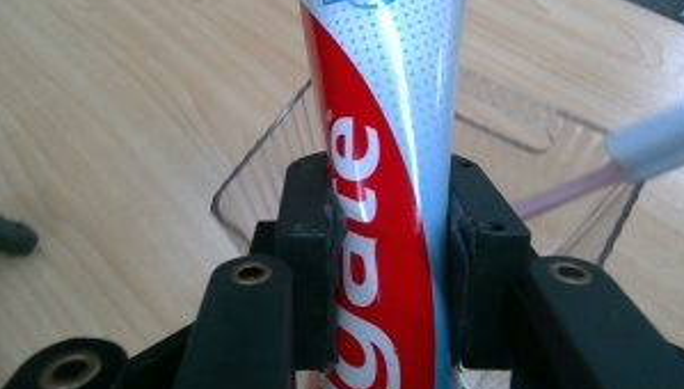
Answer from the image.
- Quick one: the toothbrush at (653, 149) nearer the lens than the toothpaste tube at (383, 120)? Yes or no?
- No
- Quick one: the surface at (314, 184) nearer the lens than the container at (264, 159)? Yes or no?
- Yes
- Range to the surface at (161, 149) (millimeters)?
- 308 millimeters
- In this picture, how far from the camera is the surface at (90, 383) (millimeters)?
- 56 millimeters
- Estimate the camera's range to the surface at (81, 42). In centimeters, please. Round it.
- 37 centimeters
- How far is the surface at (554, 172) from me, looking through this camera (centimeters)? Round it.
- 28 centimeters
